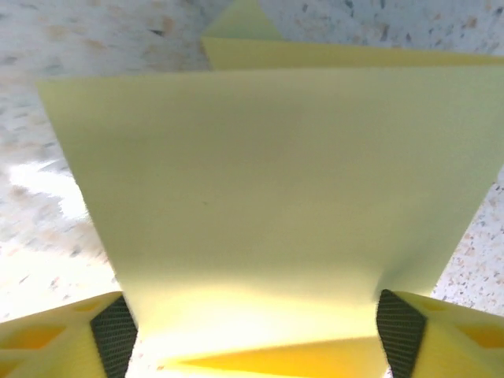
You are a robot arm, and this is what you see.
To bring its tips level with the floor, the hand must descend 2.7 centimeters.
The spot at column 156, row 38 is 0.0 centimeters above the floor.
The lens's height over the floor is 9.4 centimeters.
